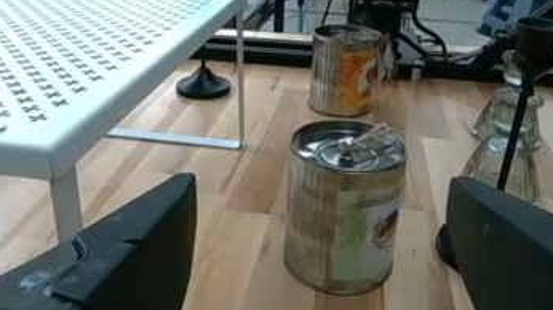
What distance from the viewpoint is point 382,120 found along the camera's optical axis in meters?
0.58

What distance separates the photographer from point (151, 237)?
0.261 feet

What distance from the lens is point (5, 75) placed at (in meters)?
0.25

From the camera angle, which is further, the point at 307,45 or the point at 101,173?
the point at 307,45

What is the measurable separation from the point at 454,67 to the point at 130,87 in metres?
0.58

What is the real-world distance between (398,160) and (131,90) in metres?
0.16

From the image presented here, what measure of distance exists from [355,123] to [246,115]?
0.25m

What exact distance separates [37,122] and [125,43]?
0.349ft

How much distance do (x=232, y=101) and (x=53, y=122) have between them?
0.42m

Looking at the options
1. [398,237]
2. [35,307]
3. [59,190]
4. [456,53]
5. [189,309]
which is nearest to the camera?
[35,307]

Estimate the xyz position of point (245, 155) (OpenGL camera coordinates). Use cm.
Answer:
(-3.0, 0.0, -49.7)

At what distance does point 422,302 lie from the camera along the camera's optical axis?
0.33 m

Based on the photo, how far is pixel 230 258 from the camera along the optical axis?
0.36m

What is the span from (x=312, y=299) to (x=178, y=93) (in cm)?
37.3

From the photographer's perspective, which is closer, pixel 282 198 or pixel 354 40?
pixel 282 198

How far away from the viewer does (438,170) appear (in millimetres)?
487

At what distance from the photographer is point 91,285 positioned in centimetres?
6.4

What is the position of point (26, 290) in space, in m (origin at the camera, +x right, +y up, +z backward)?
(-0.030, -0.016, -0.063)

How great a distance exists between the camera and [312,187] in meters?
0.31

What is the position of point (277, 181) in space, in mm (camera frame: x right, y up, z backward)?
(1, -22, -457)

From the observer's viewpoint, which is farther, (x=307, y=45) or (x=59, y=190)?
(x=307, y=45)

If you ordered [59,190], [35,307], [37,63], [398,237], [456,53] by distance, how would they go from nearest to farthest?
1. [35,307]
2. [59,190]
3. [37,63]
4. [398,237]
5. [456,53]

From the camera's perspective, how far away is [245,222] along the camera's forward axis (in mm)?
402
